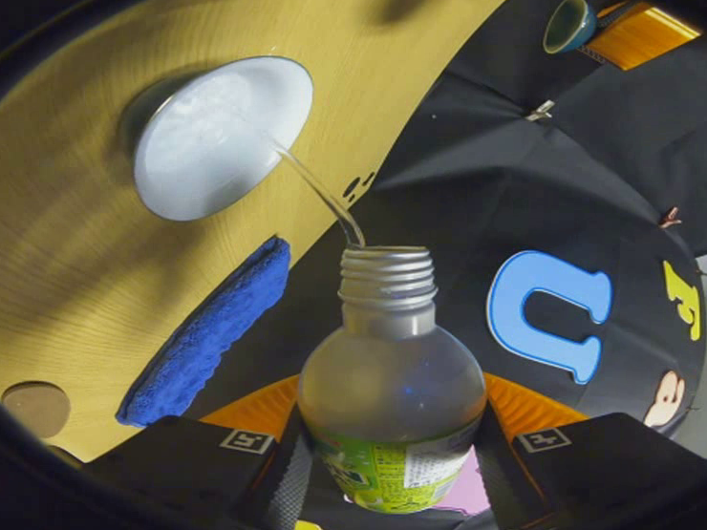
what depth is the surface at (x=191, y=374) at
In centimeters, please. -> 28.6 centimeters.
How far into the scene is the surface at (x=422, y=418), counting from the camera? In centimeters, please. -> Approximately 7.1 centimeters.
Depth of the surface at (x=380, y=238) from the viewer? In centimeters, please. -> It's 61.7 centimeters away.
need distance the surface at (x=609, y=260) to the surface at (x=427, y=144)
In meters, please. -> I'd say 0.578 meters.
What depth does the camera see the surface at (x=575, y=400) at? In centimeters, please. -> Estimated at 40.6 centimeters.
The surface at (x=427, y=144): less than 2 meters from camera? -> yes
